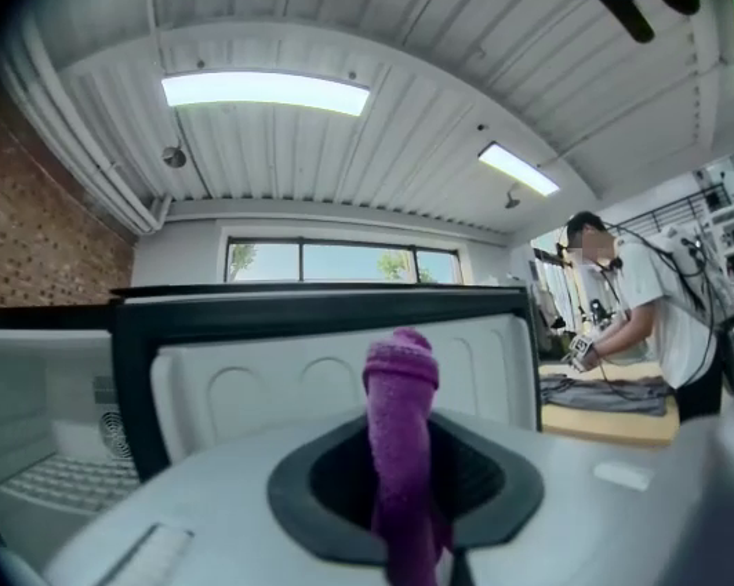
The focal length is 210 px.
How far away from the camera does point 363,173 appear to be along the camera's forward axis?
1.941 metres

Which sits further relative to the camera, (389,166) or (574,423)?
(389,166)

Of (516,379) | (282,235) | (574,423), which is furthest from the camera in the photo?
(282,235)

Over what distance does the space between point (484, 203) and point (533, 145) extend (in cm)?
111.6

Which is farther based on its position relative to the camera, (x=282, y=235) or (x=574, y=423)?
(x=282, y=235)

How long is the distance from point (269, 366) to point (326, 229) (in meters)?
2.471

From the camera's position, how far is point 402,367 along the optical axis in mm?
78

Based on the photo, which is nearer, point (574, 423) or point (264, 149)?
point (574, 423)

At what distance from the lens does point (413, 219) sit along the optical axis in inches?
104.26

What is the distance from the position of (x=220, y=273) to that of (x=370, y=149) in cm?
192.2

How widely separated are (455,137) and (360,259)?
5.734 feet

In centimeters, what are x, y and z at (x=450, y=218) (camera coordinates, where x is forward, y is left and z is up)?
(277.5, -117.5, 109.4)

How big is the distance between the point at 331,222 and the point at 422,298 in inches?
97.41

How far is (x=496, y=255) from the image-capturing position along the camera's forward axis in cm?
300.0

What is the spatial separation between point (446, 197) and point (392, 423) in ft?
8.924

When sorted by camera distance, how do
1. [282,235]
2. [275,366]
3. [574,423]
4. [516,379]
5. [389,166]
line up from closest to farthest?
[275,366] < [516,379] < [574,423] < [389,166] < [282,235]

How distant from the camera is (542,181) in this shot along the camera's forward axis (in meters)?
1.394

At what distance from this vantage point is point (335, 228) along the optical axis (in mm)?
2442

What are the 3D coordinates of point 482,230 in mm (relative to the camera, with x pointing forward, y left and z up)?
(2983, -1818, 1032)

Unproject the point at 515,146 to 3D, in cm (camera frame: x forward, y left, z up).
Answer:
(141.9, -130.0, 138.5)

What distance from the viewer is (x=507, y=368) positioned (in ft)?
0.641

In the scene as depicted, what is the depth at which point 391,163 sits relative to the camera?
181.1 centimetres

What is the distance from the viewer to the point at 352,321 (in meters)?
0.136
